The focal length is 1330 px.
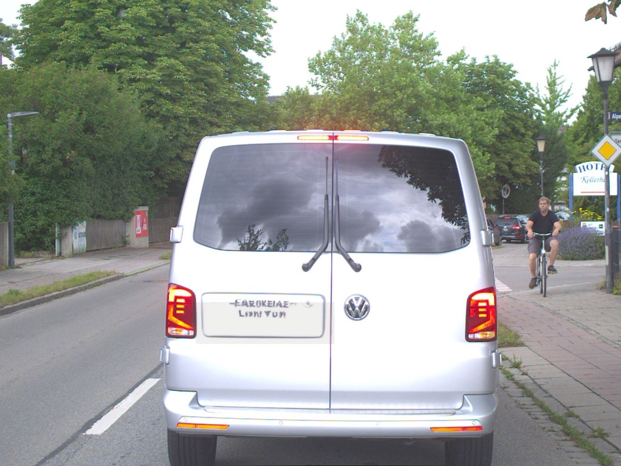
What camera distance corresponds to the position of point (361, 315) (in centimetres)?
681

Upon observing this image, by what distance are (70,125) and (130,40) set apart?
13.4 metres

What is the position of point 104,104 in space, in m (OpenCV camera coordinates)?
(-6.09, -3.77, 39.49)

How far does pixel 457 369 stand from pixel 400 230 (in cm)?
77

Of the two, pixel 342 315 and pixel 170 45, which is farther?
pixel 170 45

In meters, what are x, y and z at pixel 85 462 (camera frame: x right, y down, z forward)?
(-1.37, 1.39, 8.16)

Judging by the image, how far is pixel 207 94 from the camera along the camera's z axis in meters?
51.8

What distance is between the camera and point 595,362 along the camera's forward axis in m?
13.3

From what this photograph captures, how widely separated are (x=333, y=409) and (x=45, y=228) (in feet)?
111

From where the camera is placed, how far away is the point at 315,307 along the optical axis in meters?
6.98

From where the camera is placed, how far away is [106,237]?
144 feet

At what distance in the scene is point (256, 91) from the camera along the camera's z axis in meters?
56.9

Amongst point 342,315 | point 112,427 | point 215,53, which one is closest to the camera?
point 342,315

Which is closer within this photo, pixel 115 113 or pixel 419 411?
pixel 419 411

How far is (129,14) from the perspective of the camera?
5203cm

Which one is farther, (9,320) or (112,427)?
(9,320)

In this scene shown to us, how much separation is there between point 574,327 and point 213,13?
124 ft

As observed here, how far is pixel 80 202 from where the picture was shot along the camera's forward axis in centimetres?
3977

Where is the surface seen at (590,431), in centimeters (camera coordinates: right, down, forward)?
(197, 138, 931)

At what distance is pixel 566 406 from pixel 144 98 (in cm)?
3873

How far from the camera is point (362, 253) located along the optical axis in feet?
22.6

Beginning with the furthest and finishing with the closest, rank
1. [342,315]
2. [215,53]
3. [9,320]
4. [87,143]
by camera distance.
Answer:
[215,53], [87,143], [9,320], [342,315]

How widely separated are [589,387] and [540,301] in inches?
388
